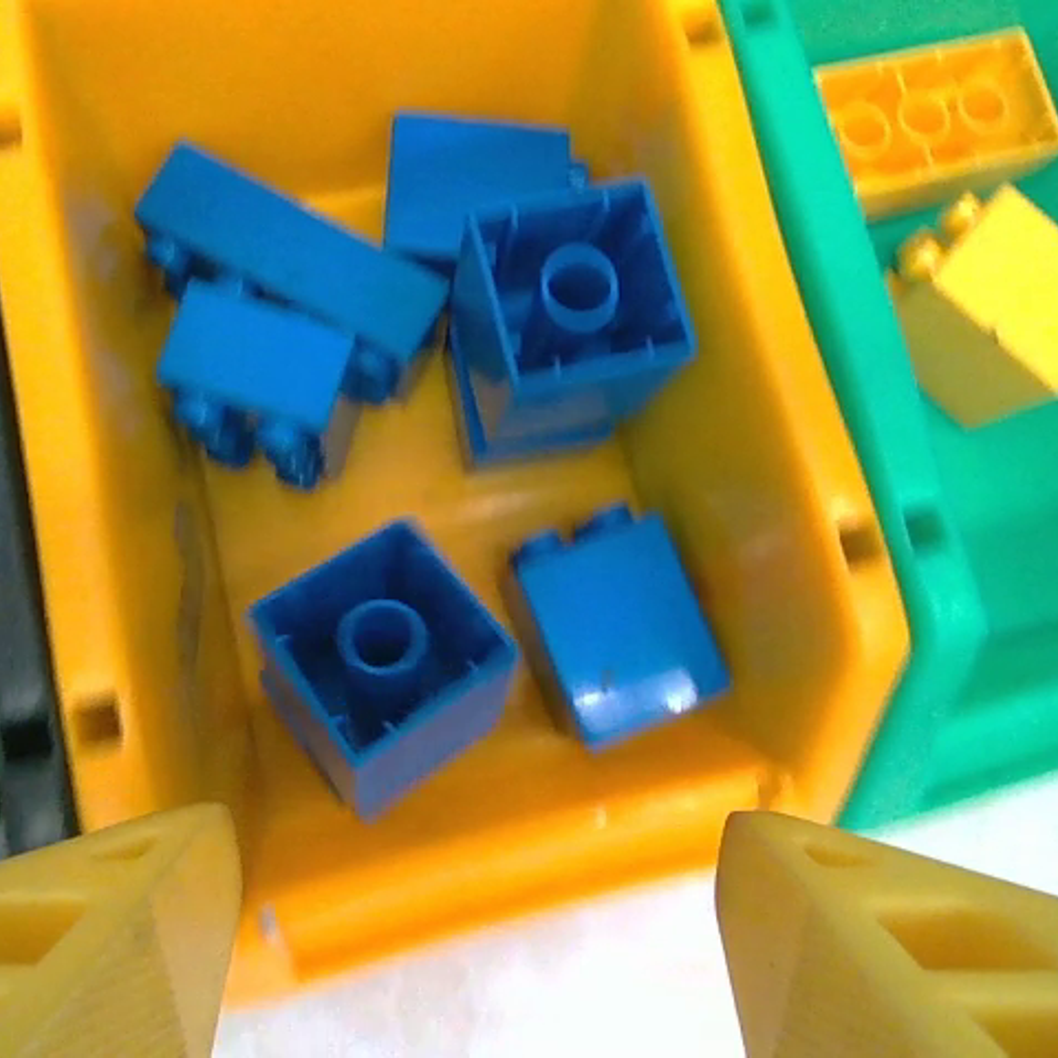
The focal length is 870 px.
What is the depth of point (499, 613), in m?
0.199
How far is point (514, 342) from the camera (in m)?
0.158
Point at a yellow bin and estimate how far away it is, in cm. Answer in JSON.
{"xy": [157, 541], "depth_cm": 14.4}
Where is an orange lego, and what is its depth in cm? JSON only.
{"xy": [935, 122], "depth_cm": 20.6}
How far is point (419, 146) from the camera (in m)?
0.181
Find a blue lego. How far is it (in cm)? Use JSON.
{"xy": [386, 673], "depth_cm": 15.3}
